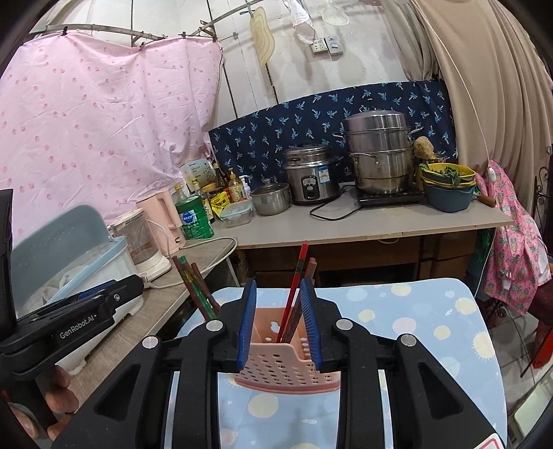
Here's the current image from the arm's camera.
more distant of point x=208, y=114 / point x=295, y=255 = point x=208, y=114
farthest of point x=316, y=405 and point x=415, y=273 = point x=415, y=273
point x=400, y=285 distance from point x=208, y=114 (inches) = 52.0
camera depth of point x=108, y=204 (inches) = 24.3
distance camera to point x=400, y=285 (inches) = 16.7
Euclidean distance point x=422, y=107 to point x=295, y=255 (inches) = 39.0
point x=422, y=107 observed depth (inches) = 30.4
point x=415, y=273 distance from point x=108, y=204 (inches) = 49.5
